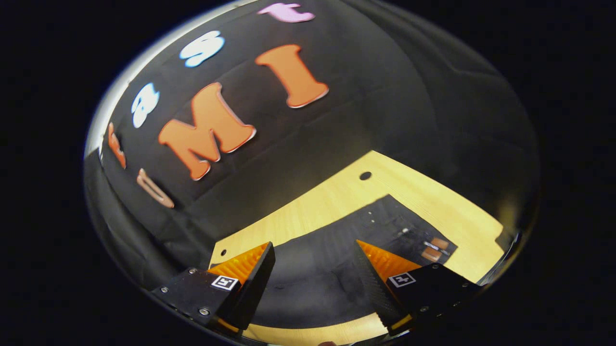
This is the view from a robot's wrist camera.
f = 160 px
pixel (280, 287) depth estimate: 0.340 m
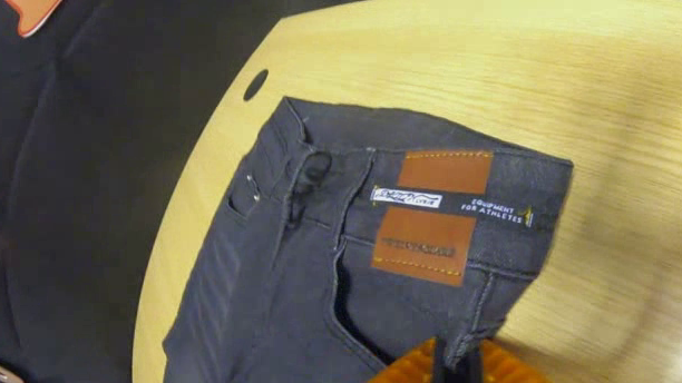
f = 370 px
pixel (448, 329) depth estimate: 0.138 m
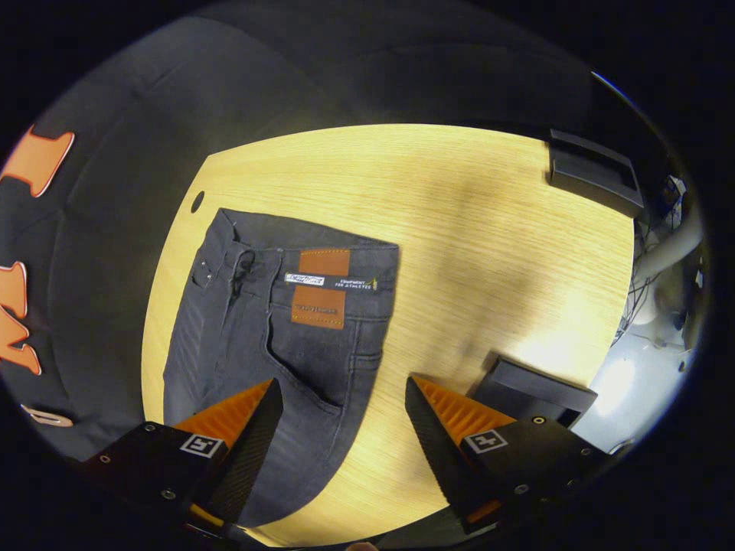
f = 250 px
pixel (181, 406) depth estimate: 0.270 m
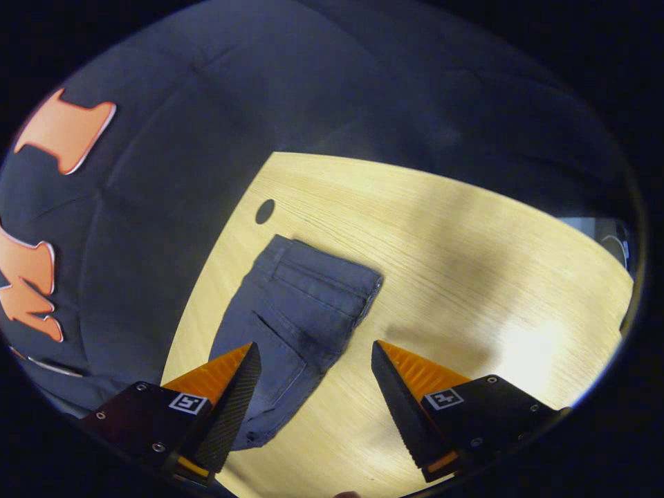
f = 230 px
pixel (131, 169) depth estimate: 0.254 m
